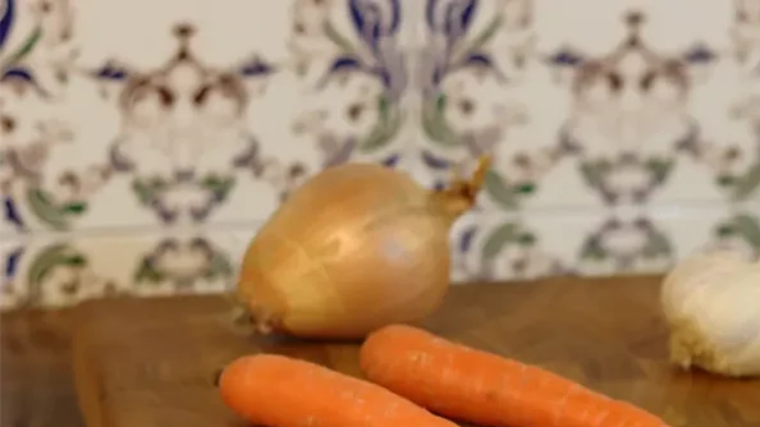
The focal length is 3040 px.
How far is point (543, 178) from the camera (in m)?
1.449
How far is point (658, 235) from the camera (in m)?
1.473
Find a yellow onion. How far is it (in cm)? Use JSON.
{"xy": [353, 253], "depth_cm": 125.1}
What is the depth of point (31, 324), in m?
1.403
